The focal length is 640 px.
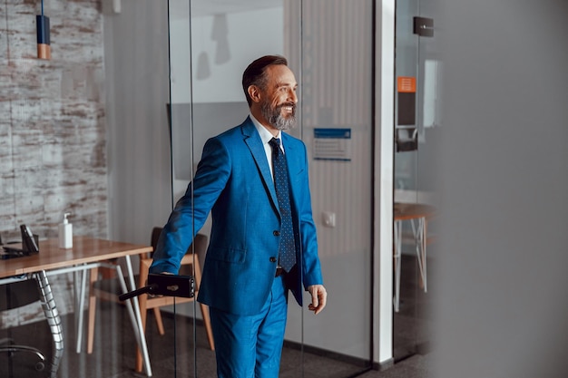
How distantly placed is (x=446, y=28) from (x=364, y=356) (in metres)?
3.48

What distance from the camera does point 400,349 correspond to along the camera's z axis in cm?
391

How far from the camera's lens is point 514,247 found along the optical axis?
1.92ft

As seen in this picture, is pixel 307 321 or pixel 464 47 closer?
pixel 464 47

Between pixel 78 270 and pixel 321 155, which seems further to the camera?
pixel 321 155

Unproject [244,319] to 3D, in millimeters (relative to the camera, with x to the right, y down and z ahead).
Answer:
(-144, 477, 2326)

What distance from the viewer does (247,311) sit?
233 centimetres

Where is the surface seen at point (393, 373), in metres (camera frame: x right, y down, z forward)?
(0.65, 1.10, 3.78)

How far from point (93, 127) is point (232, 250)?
0.69 m

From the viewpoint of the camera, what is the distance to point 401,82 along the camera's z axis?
3.77 m

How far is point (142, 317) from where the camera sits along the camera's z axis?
245 cm

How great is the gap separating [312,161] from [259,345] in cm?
137

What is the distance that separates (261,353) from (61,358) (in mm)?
753

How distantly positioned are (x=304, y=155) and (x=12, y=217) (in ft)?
3.72

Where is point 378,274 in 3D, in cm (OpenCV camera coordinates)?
(57, 51, 381)

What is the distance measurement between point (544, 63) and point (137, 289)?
6.40 feet

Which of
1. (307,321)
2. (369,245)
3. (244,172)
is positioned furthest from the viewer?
(369,245)

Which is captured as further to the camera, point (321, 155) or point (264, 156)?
point (321, 155)

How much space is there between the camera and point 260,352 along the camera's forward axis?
2398 millimetres

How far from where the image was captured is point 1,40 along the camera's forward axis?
90.3 inches

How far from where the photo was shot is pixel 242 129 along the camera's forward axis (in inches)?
94.1

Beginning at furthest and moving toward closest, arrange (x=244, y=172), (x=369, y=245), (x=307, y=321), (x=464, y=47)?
(x=369, y=245) → (x=307, y=321) → (x=244, y=172) → (x=464, y=47)

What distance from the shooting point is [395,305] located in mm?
3893
